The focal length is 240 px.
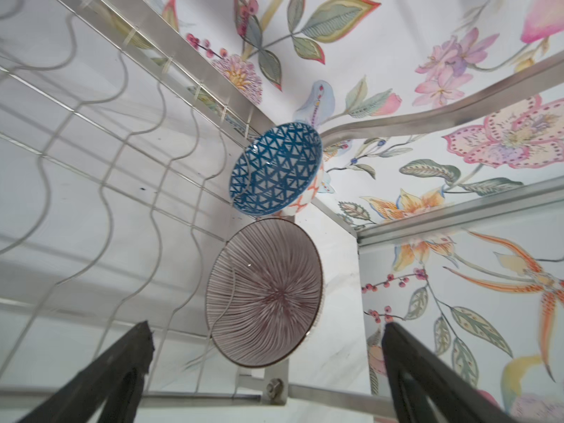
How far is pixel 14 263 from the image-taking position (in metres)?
0.12

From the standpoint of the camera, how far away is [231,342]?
19.2 centimetres

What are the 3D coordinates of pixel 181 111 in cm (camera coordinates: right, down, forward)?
(-10.7, -10.0, 24.0)

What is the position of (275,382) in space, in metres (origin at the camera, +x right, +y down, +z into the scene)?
(-0.007, 0.140, 0.214)

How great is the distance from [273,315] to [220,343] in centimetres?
5.2

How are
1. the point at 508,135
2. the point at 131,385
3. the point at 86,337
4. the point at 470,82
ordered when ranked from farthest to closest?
the point at 508,135 > the point at 470,82 > the point at 86,337 > the point at 131,385

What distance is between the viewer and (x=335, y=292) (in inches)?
17.23

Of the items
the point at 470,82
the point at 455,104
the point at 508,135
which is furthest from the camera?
the point at 508,135

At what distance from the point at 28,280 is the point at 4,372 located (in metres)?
0.04

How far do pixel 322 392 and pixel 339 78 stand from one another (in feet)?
1.11

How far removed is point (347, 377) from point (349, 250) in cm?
21.6

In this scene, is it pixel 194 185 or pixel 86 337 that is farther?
pixel 194 185

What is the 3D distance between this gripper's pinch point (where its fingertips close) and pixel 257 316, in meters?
0.14

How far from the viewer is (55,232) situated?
14.1cm

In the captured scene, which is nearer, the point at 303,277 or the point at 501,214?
the point at 303,277

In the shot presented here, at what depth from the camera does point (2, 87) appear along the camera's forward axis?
137mm

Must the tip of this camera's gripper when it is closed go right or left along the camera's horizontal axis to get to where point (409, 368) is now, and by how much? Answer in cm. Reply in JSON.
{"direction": "right", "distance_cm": 5.0}

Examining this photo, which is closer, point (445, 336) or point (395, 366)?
point (395, 366)

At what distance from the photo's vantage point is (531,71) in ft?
0.59

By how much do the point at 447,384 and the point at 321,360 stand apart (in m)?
0.34

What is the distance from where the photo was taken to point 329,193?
20.83 inches

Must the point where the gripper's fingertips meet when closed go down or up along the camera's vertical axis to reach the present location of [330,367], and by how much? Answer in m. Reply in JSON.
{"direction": "down", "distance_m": 0.172}

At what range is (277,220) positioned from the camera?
0.722 ft

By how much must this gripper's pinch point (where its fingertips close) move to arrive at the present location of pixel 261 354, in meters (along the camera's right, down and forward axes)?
(-0.008, 0.052, 0.081)

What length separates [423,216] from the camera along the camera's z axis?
544 millimetres

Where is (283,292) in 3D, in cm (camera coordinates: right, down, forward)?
(0.0, 7.2, 23.2)

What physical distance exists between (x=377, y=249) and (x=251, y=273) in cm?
46.3
